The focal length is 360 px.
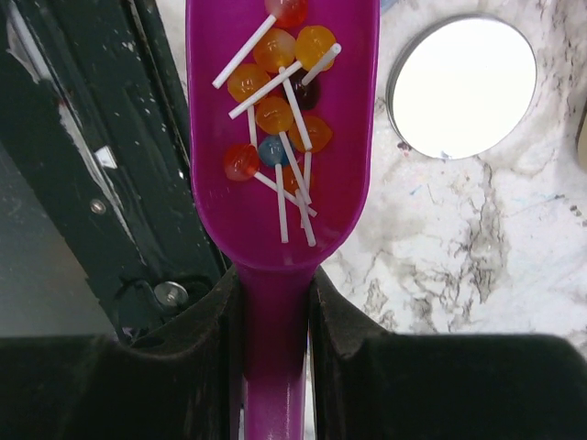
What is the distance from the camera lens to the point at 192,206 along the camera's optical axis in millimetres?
281

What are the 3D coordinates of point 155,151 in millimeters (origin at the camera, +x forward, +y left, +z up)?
(257, 101, 51)

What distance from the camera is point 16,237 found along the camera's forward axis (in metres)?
0.30

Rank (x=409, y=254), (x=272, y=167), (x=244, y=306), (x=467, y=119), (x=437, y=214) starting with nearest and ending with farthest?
(x=244, y=306) < (x=272, y=167) < (x=467, y=119) < (x=437, y=214) < (x=409, y=254)

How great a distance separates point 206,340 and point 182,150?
0.701 feet

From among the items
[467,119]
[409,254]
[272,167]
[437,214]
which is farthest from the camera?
[409,254]

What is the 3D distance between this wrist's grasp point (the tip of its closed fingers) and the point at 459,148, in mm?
154

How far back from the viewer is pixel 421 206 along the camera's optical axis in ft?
0.88

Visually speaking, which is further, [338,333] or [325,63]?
[325,63]

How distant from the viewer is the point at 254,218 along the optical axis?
0.13 m

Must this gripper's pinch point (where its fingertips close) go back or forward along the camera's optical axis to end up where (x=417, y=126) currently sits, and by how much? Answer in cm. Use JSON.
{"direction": "forward", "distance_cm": 7.7}

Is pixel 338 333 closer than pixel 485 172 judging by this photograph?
Yes

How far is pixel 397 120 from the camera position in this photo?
0.22 meters

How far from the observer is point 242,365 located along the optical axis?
11.0cm

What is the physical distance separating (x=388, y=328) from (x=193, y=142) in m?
0.29

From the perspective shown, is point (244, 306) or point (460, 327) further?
point (460, 327)

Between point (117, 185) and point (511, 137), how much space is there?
0.927 feet

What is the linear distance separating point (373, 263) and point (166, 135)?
189 mm

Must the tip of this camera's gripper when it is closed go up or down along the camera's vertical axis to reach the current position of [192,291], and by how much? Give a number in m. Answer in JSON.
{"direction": "down", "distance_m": 0.043}

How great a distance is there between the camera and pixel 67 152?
256 millimetres

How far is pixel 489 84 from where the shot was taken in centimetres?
20.9

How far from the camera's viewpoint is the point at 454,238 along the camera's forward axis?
28.3 centimetres

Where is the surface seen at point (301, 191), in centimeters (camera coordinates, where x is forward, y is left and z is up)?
(13.3, -0.2, 1.2)

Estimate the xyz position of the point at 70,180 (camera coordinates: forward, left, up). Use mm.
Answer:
(269, 171, 32)

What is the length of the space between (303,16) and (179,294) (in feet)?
0.89

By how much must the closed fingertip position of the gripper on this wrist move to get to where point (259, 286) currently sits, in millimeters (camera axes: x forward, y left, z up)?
(-34, 6, -1)

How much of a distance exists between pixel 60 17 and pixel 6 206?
160 millimetres
